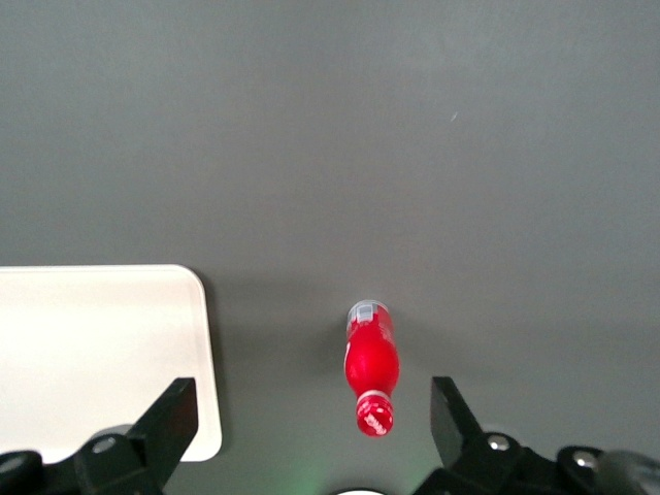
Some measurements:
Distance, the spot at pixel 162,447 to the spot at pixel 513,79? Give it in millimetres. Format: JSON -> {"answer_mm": 441}
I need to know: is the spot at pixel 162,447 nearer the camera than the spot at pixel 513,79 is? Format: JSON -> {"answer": true}
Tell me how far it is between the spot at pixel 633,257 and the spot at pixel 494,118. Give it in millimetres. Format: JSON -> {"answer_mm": 227}
